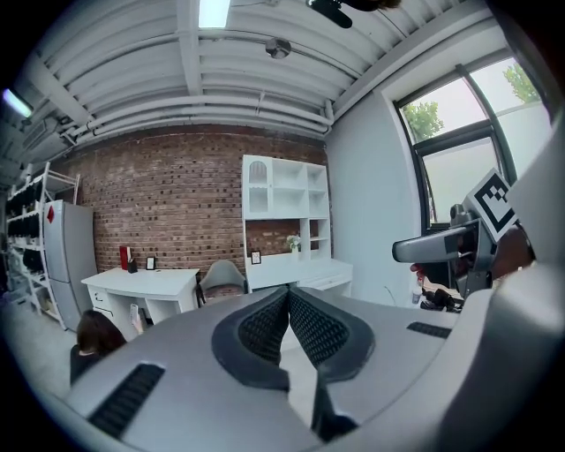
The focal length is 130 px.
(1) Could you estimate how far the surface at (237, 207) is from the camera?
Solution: Seen from the camera, the surface at (237, 207) lies at a depth of 57.9in.
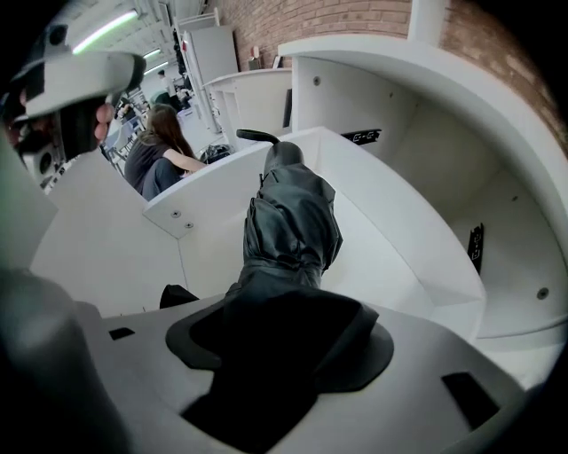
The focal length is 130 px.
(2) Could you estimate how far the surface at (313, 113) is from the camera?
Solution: Seen from the camera, the surface at (313, 113) lies at a depth of 6.9in.
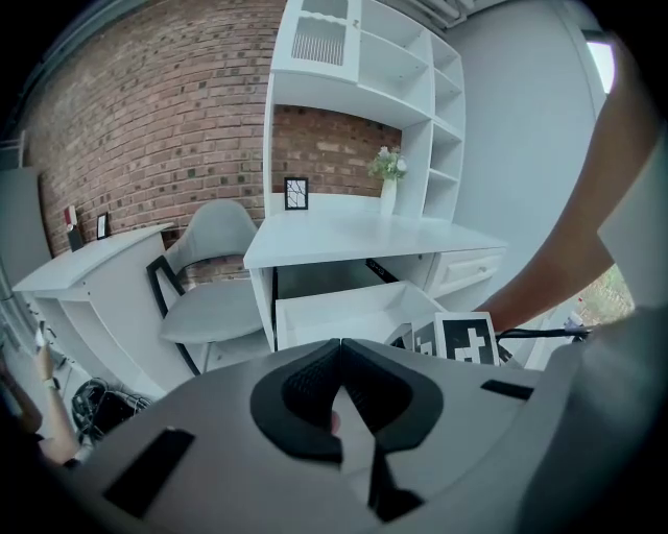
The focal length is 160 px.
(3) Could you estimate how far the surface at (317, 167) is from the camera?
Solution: Seen from the camera, the surface at (317, 167) lies at a depth of 28.8in.
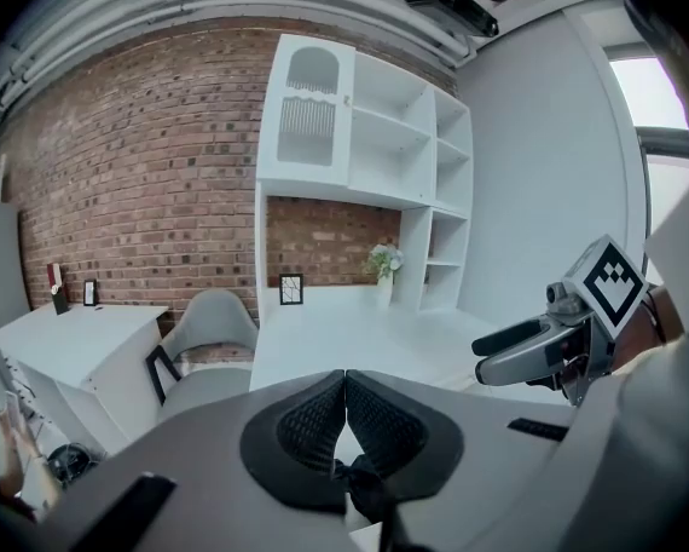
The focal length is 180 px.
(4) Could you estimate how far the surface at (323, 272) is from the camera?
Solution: Seen from the camera, the surface at (323, 272) lies at a depth of 37.6in.
